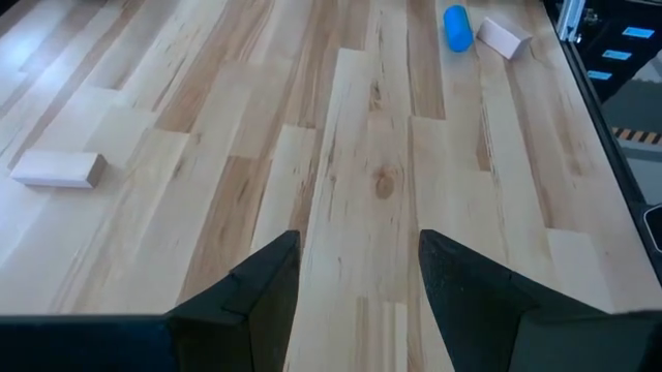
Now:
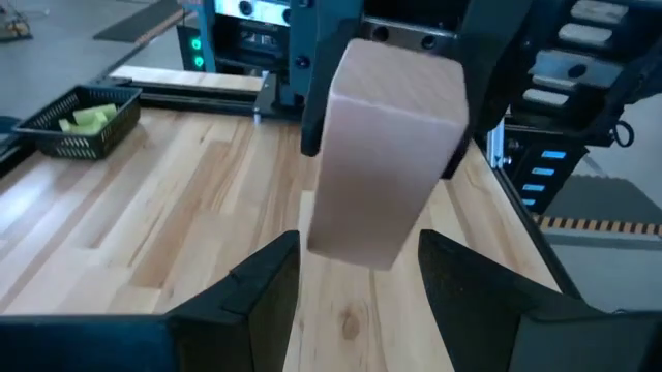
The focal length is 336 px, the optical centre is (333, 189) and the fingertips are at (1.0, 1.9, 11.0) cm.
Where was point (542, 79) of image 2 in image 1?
out of view
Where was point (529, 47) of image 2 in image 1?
out of view
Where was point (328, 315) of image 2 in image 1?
[361, 173]
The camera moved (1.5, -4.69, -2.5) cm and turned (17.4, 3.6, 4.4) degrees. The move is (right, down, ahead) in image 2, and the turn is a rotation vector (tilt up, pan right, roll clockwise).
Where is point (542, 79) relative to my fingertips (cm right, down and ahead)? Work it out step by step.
Same point in image 1: out of view, so can't triangulate
Depth by eye ≈ 14.9 cm
Right of the camera ≈ 9.4 cm
Down from the camera ≈ -5.0 cm
Offset = (right, down, depth) - fingertips = (9.4, -5.0, 14.9) - (1.0, 1.9, 11.0) = (8.4, -6.9, 3.9) cm
Between the fingers? no
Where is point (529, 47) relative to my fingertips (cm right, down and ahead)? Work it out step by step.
Same point in image 1: out of view, so can't triangulate
Depth by eye ≈ 14.1 cm
Right of the camera ≈ 8.3 cm
Down from the camera ≈ -6.1 cm
Offset = (right, down, depth) - fingertips = (8.3, -6.1, 14.1) - (1.0, 1.9, 11.0) = (7.3, -8.0, 3.1) cm
Between the fingers? no
